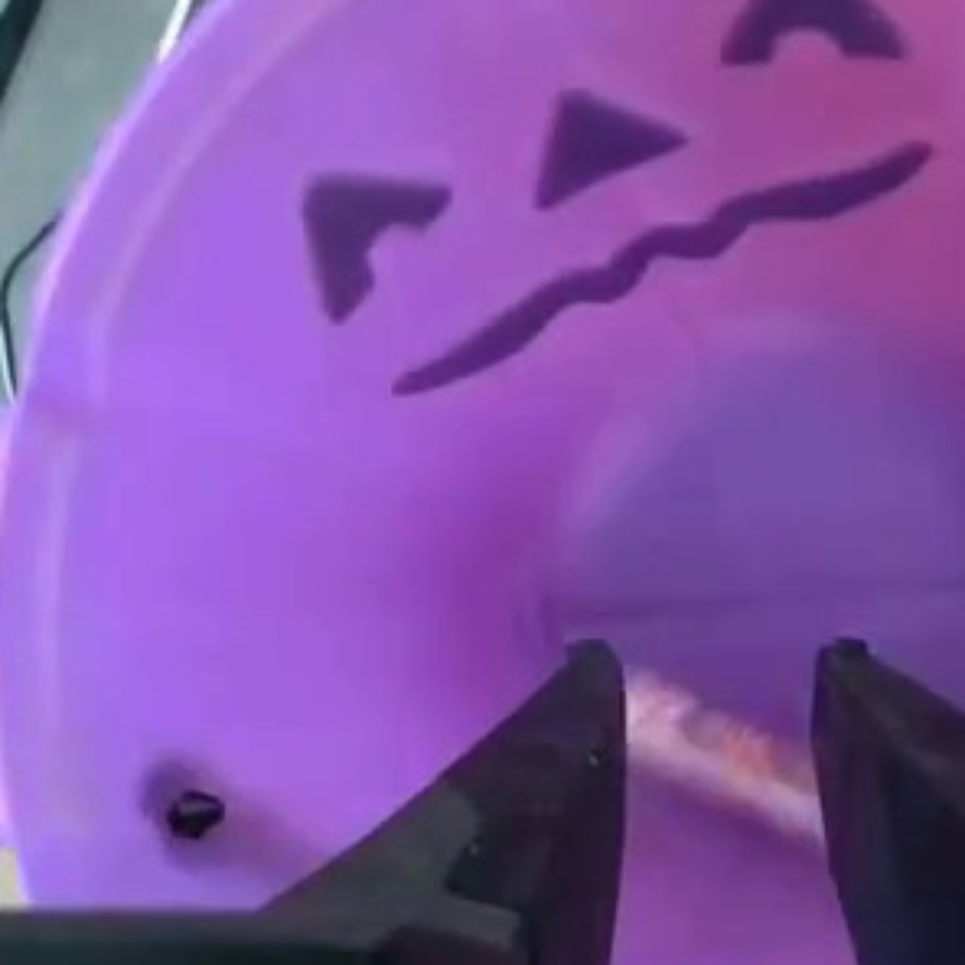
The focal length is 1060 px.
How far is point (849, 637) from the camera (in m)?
0.220
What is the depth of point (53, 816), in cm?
12.7
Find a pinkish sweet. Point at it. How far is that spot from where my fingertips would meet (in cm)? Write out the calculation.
Where the fingertips would meet: at (723, 690), depth ≈ 11.0 cm
Pinkish sweet: at (715, 764), depth ≈ 21.9 cm
Ahead = object depth - fingertip depth = 21.9 - 11.0 = 10.9 cm
Right of the fingertips ≈ 0.9 cm
Down from the fingertips ≈ 3.5 cm
Straight-line distance = √(ahead² + right² + down²) = √(10.9² + 0.9² + 3.5²) = 11.5 cm
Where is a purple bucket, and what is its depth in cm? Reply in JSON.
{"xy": [878, 334], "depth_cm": 21.8}
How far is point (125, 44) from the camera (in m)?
1.344
